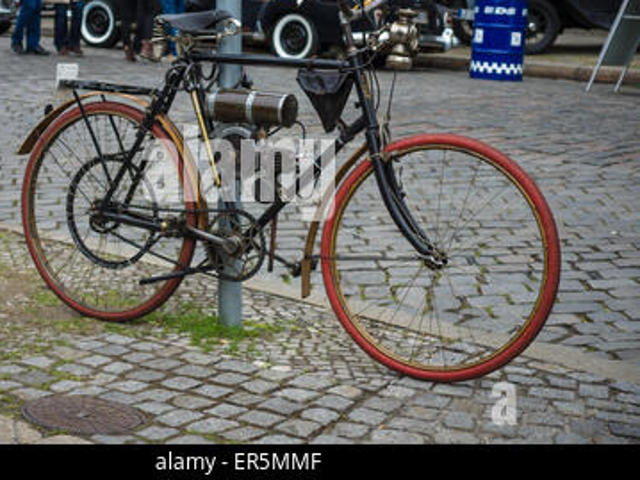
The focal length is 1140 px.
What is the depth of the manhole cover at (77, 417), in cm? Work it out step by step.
Edges: (21, 409), (148, 420)
Actual span ≈ 40.9 cm
Apparent span = √((148 − 21)² + (420 − 409)²) = 127 px
Distance from the camera = focal length × actual span / apparent span = 1140 × 40.9 / 127 = 367.1 cm
